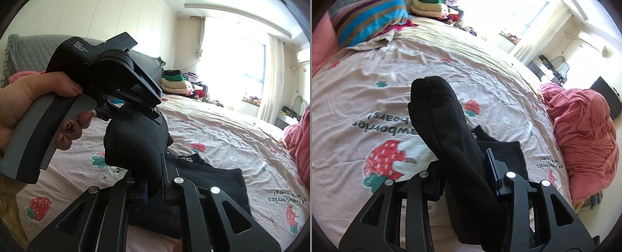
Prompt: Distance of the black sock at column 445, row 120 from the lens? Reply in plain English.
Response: The depth of the black sock at column 445, row 120 is 9.8 centimetres.

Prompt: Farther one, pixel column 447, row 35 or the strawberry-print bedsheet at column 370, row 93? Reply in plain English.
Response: Checking pixel column 447, row 35 against the strawberry-print bedsheet at column 370, row 93, the farther from the camera turns out to be pixel column 447, row 35.

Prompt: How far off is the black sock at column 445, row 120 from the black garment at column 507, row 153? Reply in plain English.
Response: The black garment at column 507, row 153 and the black sock at column 445, row 120 sit about 27.9 centimetres from each other.

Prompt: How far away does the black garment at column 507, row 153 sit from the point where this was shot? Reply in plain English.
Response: Looking through the camera, the black garment at column 507, row 153 is about 32.5 centimetres away.

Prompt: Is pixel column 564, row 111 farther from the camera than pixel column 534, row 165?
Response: yes

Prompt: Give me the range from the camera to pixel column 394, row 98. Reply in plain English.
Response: The camera is separated from pixel column 394, row 98 by 25.4 centimetres.

